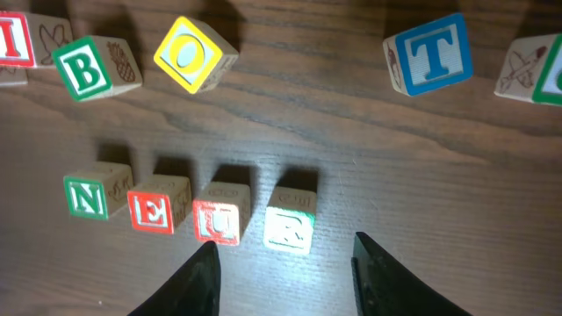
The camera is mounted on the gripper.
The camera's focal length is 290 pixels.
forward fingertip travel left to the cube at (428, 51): 2.7 in.
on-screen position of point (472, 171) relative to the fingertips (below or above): Above.
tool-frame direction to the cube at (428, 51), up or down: Up.
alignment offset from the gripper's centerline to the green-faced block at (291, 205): 0.3 in to the right and 1.1 in down.
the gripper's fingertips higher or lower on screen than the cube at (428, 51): Lower.
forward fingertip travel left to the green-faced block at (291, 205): 2.9 in.
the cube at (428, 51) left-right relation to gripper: Right.
